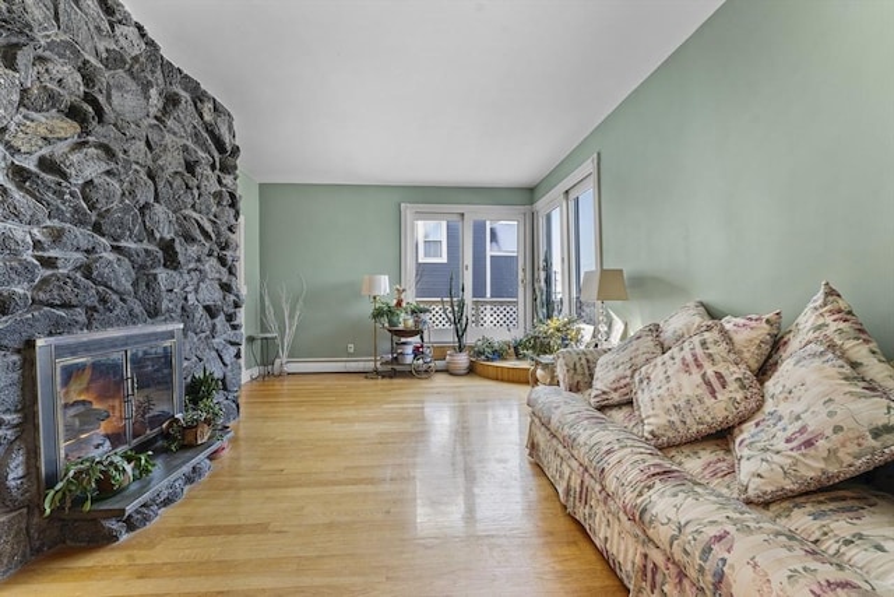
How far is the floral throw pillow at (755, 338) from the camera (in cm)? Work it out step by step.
Edge pixels: (755, 314), (755, 374)
Actual size ≈ 25.4 cm
Size in pixels = 374 - 314 = 60 px
Focal length ≈ 430 px
Depth = focal length * actual size / size in pixels = 430 * 25.4 / 60 = 182.0 cm
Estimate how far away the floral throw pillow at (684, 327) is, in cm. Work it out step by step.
Edge pixels: (659, 339), (705, 307)
Actual size ≈ 31.1 cm
Size in pixels = sqrt((705 - 659)^2 + (339 - 307)^2) = 56 px
Depth = focal length * actual size / size in pixels = 430 * 31.1 / 56 = 238.8 cm
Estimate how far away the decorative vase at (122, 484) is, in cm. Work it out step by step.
Edge pixels: (97, 482), (131, 482)
Actual size ≈ 15.0 cm
Size in pixels = 131 - 97 = 34 px
Depth = focal length * actual size / size in pixels = 430 * 15.0 / 34 = 189.7 cm
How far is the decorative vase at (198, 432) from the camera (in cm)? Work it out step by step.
Edge pixels: (182, 439), (212, 430)
Actual size ≈ 18.8 cm
Size in pixels = sqrt((212 - 182)^2 + (439 - 430)^2) = 31 px
Depth = focal length * actual size / size in pixels = 430 * 18.8 / 31 = 260.8 cm
